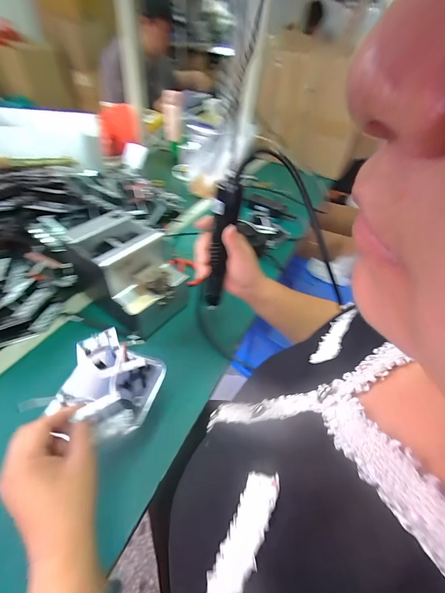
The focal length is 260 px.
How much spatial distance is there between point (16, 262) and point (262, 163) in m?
1.04

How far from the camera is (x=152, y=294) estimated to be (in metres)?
0.45

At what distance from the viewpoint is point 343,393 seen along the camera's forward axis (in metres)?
0.18

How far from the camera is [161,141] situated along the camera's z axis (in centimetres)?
116.1

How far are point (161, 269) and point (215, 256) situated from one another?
0.14m

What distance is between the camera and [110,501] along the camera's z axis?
0.32 metres

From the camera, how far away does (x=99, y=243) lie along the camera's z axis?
17.87 inches

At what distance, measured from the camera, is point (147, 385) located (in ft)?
1.07

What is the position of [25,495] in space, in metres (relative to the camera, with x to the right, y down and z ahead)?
(-0.164, 0.166, 0.217)

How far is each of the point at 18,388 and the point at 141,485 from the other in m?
0.26

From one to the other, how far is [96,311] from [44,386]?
0.15 metres

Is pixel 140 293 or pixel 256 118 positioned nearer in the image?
pixel 140 293

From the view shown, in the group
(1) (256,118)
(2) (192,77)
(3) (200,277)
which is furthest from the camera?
(2) (192,77)

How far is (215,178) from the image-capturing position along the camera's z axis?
1.14m

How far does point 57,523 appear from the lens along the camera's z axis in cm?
21.5

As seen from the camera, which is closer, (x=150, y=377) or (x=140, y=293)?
(x=150, y=377)

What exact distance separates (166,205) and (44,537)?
694 mm

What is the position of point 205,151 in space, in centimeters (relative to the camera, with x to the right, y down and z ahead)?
(-6.7, -59.0, 105.7)

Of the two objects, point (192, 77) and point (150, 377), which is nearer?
point (150, 377)

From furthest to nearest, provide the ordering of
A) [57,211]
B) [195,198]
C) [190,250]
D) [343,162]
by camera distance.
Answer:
1. [343,162]
2. [195,198]
3. [190,250]
4. [57,211]

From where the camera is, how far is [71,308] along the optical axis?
0.51 metres

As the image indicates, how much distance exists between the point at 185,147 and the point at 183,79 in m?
1.59

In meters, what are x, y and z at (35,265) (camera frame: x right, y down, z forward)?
(-0.364, -0.060, 0.507)
